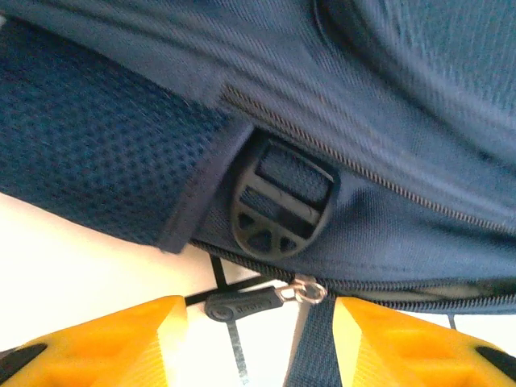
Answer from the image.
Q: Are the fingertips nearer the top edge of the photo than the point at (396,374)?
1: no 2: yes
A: 2
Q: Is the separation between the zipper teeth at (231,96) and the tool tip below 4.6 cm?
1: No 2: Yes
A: 1
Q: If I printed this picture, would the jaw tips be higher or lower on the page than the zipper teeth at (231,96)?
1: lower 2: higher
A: 1
